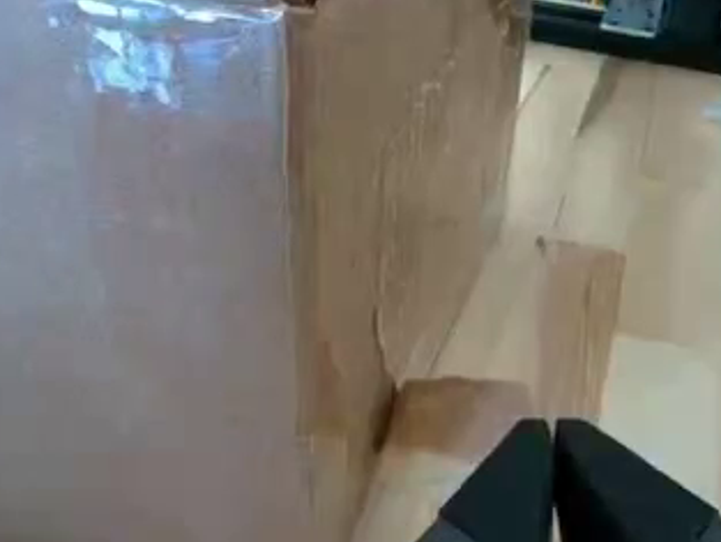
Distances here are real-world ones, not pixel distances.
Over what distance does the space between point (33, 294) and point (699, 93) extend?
47.2 cm

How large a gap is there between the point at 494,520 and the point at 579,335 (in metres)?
0.223

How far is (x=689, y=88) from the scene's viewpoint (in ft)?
1.639

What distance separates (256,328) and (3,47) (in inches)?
2.31

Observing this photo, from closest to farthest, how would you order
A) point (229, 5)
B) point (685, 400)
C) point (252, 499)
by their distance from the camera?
point (229, 5), point (252, 499), point (685, 400)

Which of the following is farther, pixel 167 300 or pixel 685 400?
pixel 685 400

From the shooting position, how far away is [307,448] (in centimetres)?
15.3

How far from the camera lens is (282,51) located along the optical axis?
0.114 metres

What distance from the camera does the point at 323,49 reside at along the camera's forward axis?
0.415 feet

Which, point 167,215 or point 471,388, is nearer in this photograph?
point 167,215

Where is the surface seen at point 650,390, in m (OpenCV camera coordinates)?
(0.104, 0.043, 0.254)

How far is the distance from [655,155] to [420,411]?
252 mm

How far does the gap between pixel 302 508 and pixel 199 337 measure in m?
0.045

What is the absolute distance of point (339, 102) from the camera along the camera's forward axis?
0.137 metres

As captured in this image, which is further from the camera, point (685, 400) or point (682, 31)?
point (682, 31)

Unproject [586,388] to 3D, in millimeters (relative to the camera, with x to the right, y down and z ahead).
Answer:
(81, 42, 256)

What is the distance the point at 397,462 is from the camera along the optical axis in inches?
8.91

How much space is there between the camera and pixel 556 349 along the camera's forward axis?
0.275m

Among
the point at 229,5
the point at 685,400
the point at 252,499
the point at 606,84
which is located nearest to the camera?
the point at 229,5

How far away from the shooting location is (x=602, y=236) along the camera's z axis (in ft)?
1.118

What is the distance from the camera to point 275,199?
0.412ft

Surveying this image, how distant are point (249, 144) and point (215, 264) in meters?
0.024

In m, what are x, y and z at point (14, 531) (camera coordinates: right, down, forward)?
(-0.083, 0.063, 0.192)
